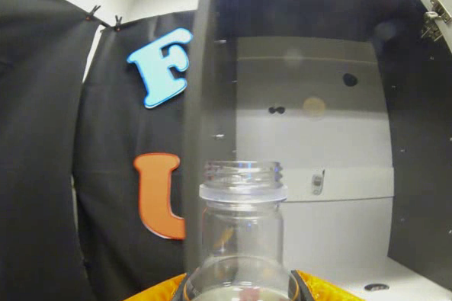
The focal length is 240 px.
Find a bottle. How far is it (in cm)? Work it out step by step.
Position in the image: (242, 188)
Endpoints: (205, 210), (279, 213)
Span in the image = √((279 - 205)² + (213 - 210)²) = 74 px
Actual span ≈ 3.2 cm
Distance = focal length × actual span / span in the image = 240 × 3.2 / 74 = 10.4 cm
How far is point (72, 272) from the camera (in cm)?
58.9
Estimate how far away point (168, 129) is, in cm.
69.7
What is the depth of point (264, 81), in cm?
50.5
